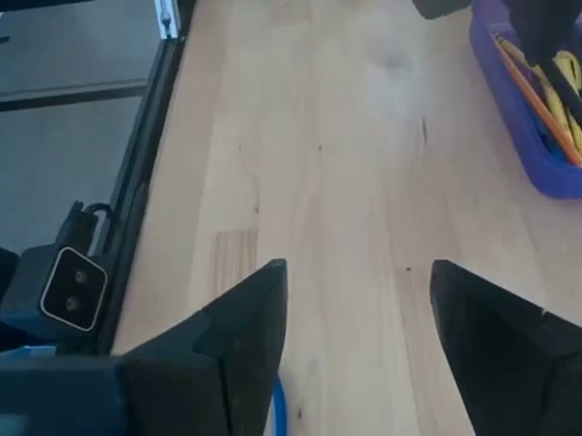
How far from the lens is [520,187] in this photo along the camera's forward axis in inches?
10.72

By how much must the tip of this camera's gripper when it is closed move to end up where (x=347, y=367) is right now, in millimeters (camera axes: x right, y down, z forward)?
(13, 70, 122)

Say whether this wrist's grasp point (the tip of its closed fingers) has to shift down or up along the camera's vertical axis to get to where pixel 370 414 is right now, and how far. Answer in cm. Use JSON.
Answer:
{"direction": "down", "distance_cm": 9.0}

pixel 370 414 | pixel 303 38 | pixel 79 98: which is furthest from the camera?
pixel 79 98

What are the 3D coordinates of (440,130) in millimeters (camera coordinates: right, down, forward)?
(123, -72, 313)

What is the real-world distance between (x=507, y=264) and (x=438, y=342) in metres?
0.071

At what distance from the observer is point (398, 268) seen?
0.256m

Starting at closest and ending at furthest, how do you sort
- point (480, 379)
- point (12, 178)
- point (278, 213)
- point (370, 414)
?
1. point (480, 379)
2. point (370, 414)
3. point (278, 213)
4. point (12, 178)

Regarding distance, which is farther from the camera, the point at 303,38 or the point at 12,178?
the point at 12,178

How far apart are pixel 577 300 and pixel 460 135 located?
15.0cm

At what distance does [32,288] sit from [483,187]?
0.294 m

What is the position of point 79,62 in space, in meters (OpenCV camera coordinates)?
(-0.928, -0.688, 1.822)

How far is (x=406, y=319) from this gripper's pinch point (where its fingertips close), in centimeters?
14.6

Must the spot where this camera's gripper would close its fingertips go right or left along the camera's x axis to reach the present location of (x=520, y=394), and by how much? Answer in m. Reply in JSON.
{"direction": "right", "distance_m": 0.018}

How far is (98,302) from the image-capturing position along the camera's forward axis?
268 millimetres

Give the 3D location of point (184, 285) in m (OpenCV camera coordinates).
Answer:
(-0.072, 0.046, 0.280)

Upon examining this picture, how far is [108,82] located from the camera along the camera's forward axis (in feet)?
5.574

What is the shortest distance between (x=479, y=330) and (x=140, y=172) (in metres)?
0.317

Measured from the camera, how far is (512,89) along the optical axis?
284 mm

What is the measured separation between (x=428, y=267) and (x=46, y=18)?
250.4 cm

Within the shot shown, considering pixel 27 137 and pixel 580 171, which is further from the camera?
pixel 27 137

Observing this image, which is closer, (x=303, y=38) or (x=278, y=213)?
(x=278, y=213)

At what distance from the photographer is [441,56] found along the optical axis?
361mm

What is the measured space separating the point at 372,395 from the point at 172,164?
242 millimetres

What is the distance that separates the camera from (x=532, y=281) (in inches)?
9.25

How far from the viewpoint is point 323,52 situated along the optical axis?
1.288 ft

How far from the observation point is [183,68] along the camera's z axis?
418 mm
